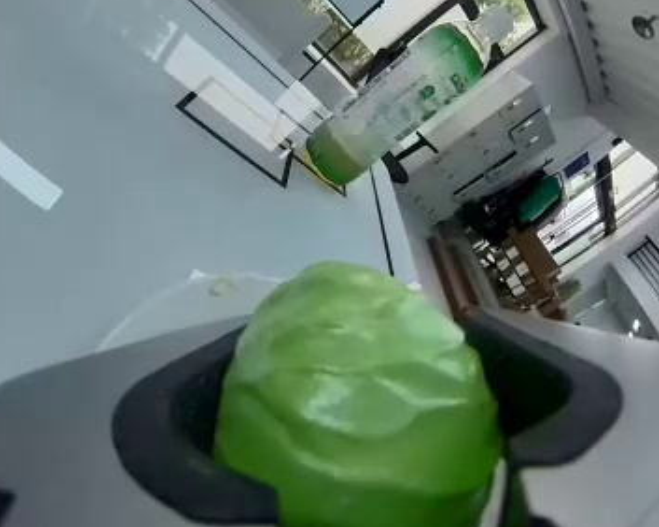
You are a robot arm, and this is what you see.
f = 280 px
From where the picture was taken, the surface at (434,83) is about 0.18 m away.
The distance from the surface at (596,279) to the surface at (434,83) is 7.51 m.
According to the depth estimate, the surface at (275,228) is 0.18 m from the camera.
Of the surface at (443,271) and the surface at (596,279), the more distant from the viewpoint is the surface at (596,279).
